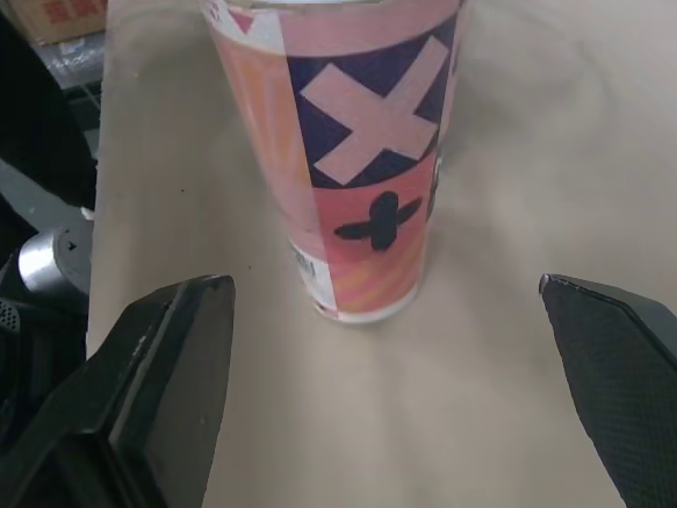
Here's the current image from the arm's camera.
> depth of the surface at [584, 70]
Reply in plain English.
The distance between the camera and the surface at [584, 70] comes out to 26.6 centimeters.
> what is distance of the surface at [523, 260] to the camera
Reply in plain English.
Looking through the camera, the surface at [523, 260] is about 21.1 centimeters away.
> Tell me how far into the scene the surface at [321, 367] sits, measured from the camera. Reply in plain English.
The estimated depth of the surface at [321, 367] from the camera is 19.8 centimeters.
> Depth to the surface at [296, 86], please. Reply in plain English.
The distance from the camera to the surface at [296, 86] is 9.6 centimeters.
